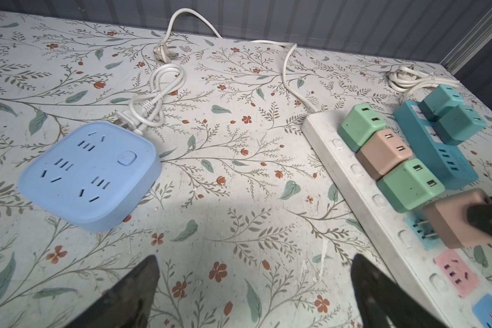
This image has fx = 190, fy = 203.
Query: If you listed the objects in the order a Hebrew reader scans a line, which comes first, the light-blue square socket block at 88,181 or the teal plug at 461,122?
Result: The teal plug.
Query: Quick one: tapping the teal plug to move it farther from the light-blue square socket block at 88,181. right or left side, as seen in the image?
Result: Left.
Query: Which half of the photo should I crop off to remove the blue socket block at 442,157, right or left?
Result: Right.
